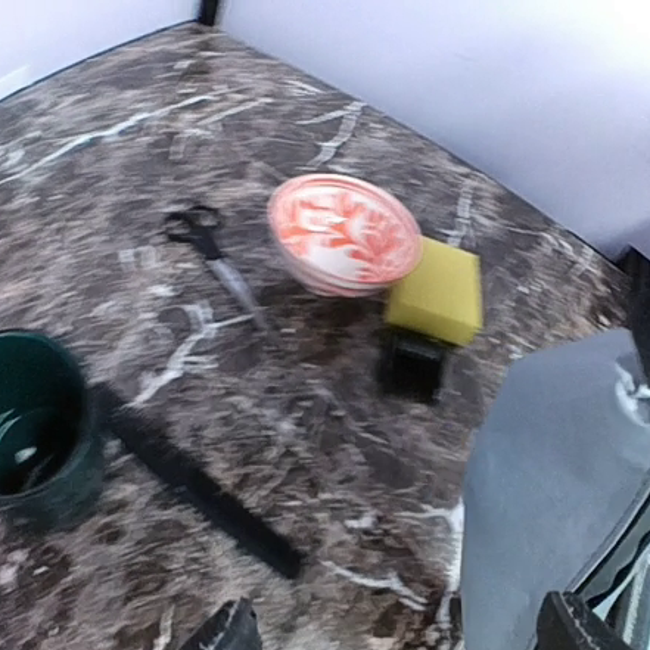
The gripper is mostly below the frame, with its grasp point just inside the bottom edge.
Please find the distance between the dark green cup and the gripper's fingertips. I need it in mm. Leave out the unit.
268
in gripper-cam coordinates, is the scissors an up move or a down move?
up
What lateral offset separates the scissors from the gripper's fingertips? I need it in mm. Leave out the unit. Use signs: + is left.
163
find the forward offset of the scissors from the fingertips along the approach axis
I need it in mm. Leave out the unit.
325
